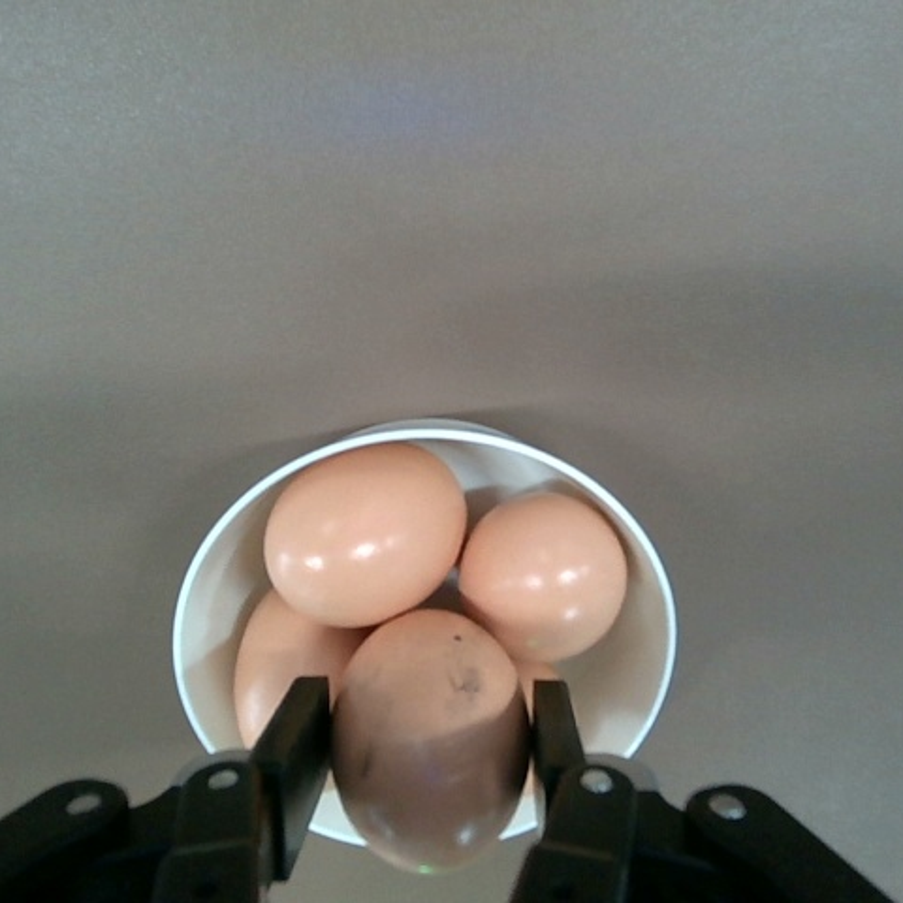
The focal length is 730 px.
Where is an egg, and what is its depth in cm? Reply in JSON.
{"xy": [431, 736], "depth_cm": 13.4}
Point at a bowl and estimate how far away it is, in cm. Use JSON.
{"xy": [648, 649], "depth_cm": 18.6}
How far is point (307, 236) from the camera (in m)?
0.18
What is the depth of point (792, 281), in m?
0.19
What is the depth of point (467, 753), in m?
0.13
